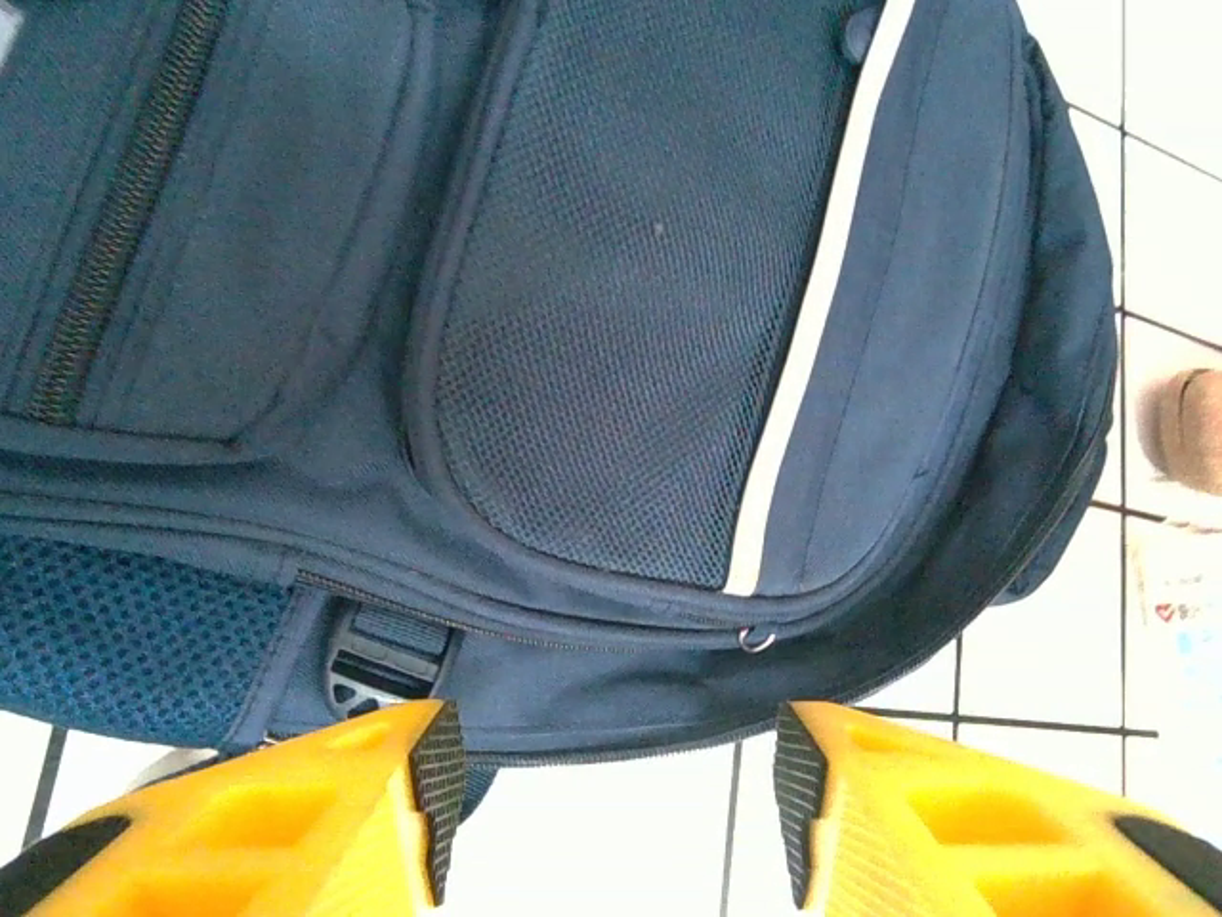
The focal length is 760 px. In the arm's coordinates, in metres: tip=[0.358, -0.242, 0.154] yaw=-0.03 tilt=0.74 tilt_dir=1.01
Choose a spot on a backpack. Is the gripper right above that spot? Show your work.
Backpack: at (604, 373)
Going straight down, the gripper lands at: (435, 657)
Error right in the picture ≈ 0.033 m
Error up in the picture ≈ 0.070 m
Picture right, in the arm's axes = (cos(yaw), sin(yaw)) = (cos(-0.03), sin(-0.03)) = (1.000, -0.030)
Picture up, in the arm's axes = (-sin(yaw), cos(yaw)) = (0.030, 1.000)
Move = error right × picture right + error up × picture up = 0.033 × (1.000, -0.030) + 0.070 × (0.030, 1.000) = (0.035, 0.069) m
Target = tip + move = (0.358, -0.242) + (0.035, 0.069) = (0.393, -0.173) m
Length of the move = √(0.035² + 0.069²) = 0.077 m
Lined up (within 0.02 m)? 0.077 ≥ 0.02, so no
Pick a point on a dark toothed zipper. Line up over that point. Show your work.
Dark toothed zipper: at (163, 115)
Going straight down, the gripper lands at: (435, 657)
Error right in the picture ≈ -0.065 m
Error up in the picture ≈ 0.111 m
Picture right, in the arm's axes = (cos(yaw), sin(yaw)) = (cos(-0.03), sin(-0.03)) = (1.000, -0.030)
Picture up, in the arm's axes = (-sin(yaw), cos(yaw)) = (0.030, 1.000)
Move = error right × picture right + error up × picture up = -0.065 × (1.000, -0.030) + 0.111 × (0.030, 1.000) = (-0.062, 0.113) m
Target = tip + move = (0.358, -0.242) + (-0.062, 0.113) = (0.296, -0.129) m
Length of the move = √((-0.062)² + 0.113²) = 0.129 m
Lined up to begin with (within 0.02 m)? 0.129 ≥ 0.02, so no
